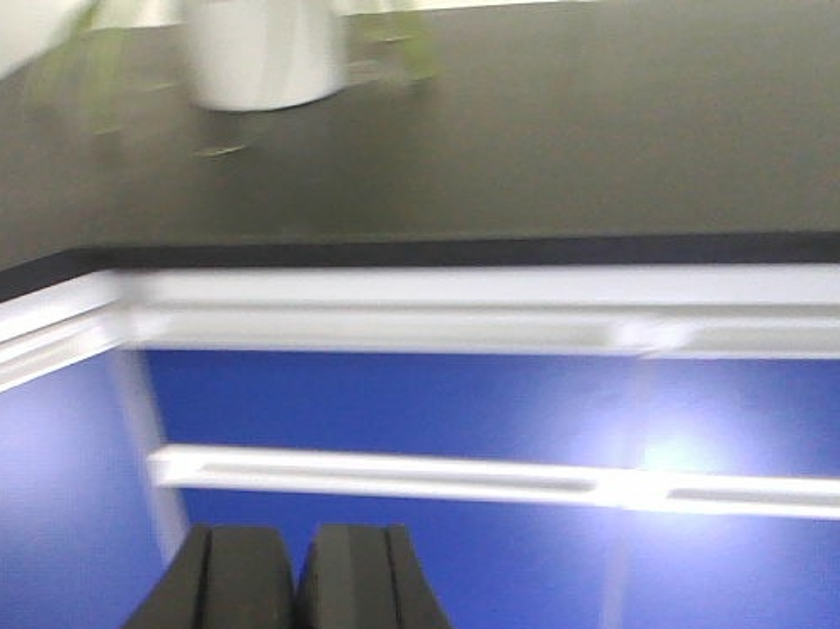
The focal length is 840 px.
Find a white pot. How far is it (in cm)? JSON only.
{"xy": [261, 55], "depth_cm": 72.8}
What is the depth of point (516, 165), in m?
0.598
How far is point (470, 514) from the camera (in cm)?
65.6
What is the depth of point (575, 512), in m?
0.638
